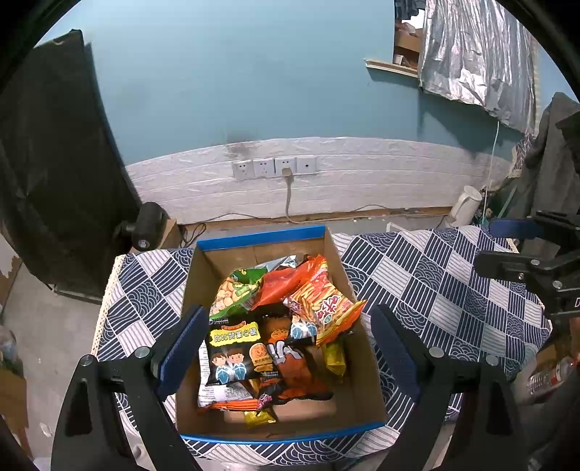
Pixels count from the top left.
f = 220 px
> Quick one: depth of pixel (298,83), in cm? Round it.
61 centimeters.
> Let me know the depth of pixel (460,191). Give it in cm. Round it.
97 centimeters.
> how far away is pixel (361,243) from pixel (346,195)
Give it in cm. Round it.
59 centimeters.
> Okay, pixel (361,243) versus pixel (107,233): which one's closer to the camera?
Pixel (361,243).
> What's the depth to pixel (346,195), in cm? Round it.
99 centimeters.
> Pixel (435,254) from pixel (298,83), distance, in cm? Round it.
67 centimeters.
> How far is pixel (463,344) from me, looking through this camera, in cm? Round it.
30 centimeters.
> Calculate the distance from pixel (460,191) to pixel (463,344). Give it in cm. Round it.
105 centimeters.
